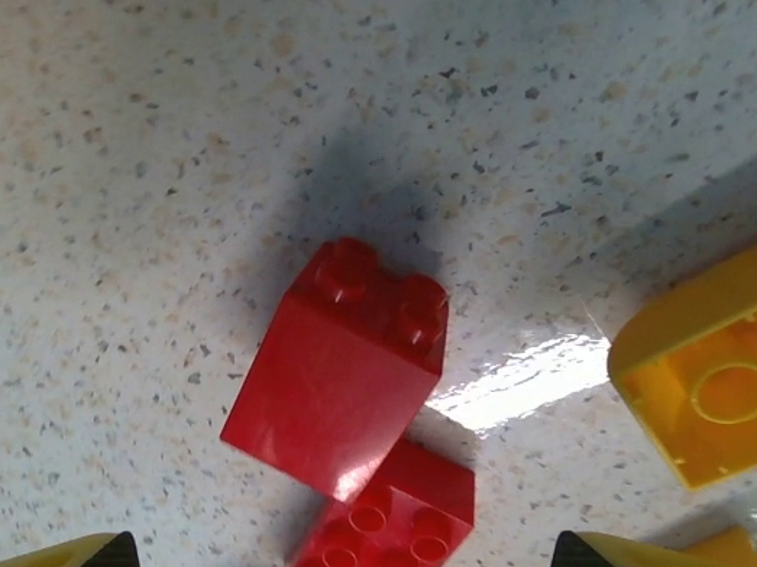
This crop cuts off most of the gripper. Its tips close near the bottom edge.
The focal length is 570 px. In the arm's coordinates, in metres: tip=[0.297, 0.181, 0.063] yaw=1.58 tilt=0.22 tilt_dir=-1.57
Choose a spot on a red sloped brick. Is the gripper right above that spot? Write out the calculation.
Red sloped brick: at (337, 368)
Spot straight below the gripper: (369, 474)
Gap right in the image ≈ -0.007 m
Gap up in the image ≈ 0.023 m
Image right, in the arm's axes = (cos(yaw), sin(yaw)) = (cos(1.58), sin(1.58)) = (-0.009, 1.000)
Image up, in the arm's axes = (-sin(yaw), cos(yaw)) = (-1.000, -0.009)
Move = gap right × image right + gap up × image up = -0.007 × (-0.009, 1.000) + 0.023 × (-1.000, -0.009) = (-0.023, -0.007) m
Target = tip + move = (0.297, 0.181) + (-0.023, -0.007) = (0.274, 0.174) m
Distance to move = √((-0.023)² + (-0.007)²) = 0.024 m
Lined up (within 0.02 m)? 0.024 ≥ 0.02, so no
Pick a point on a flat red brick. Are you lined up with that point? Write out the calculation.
Flat red brick: at (378, 556)
Spot straight below the gripper: (369, 474)
Gap right in the image ≈ 0.000 m
Gap up in the image ≈ -0.037 m
Image right, in the arm's axes = (cos(yaw), sin(yaw)) = (cos(1.58), sin(1.58)) = (-0.009, 1.000)
Image up, in the arm's axes = (-sin(yaw), cos(yaw)) = (-1.000, -0.009)
Move = gap right × image right + gap up × image up = 0.000 × (-0.009, 1.000) + (-0.037) × (-1.000, -0.009) = (0.037, 0.000) m
Target = tip + move = (0.297, 0.181) + (0.037, 0.000) = (0.334, 0.181) m
Distance to move = √(0.037² + 0.000²) = 0.037 m
Lined up (within 0.02 m)? 0.037 ≥ 0.02, so no
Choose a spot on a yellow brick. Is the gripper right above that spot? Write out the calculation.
Yellow brick: at (711, 375)
Spot straight below the gripper: (369, 474)
Gap right in the image ≈ 0.059 m
Gap up in the image ≈ 0.022 m
Image right, in the arm's axes = (cos(yaw), sin(yaw)) = (cos(1.58), sin(1.58)) = (-0.009, 1.000)
Image up, in the arm's axes = (-sin(yaw), cos(yaw)) = (-1.000, -0.009)
Move = gap right × image right + gap up × image up = 0.059 × (-0.009, 1.000) + 0.022 × (-1.000, -0.009) = (-0.023, 0.059) m
Target = tip + move = (0.297, 0.181) + (-0.023, 0.059) = (0.274, 0.240) m
Distance to move = √((-0.023)² + 0.059²) = 0.063 m
Lined up (within 0.02 m)? 0.063 ≥ 0.02, so no
